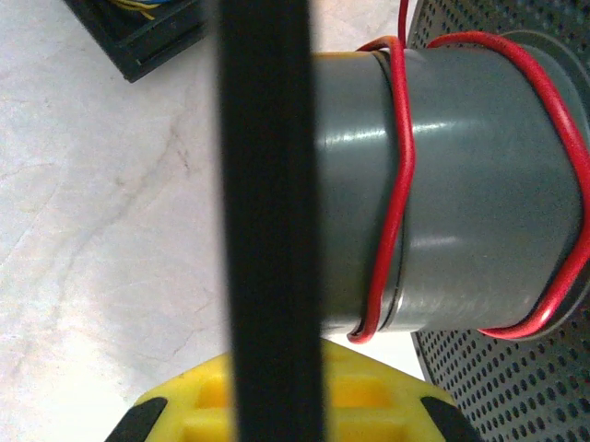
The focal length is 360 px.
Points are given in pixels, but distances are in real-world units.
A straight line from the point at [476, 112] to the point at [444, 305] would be 44 mm long.
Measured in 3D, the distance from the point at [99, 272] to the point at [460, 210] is 303 mm.
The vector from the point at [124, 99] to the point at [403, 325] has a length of 297 mm.
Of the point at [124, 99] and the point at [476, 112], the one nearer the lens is the point at [476, 112].
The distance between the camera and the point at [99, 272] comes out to 303 mm.
